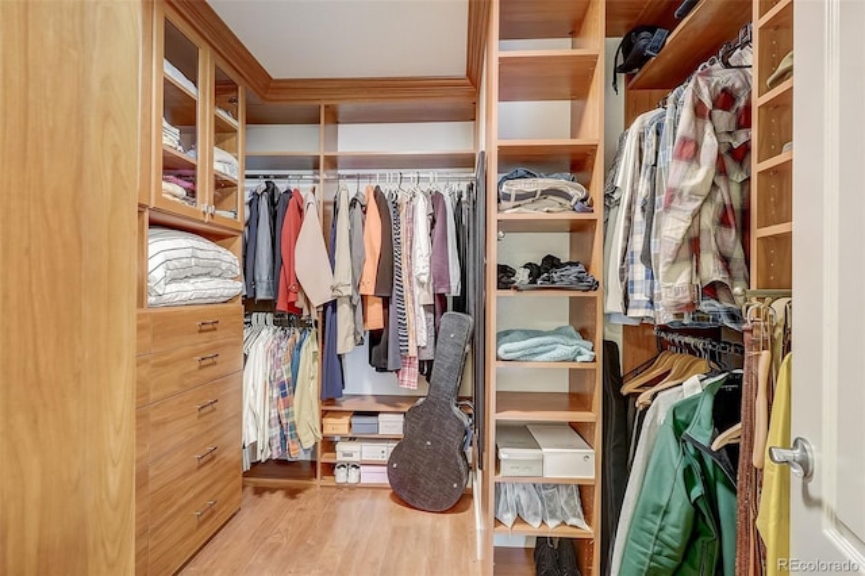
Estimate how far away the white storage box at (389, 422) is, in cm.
245.9
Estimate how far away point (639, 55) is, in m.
1.504
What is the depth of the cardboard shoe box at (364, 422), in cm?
246.5
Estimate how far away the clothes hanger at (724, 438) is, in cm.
96.0
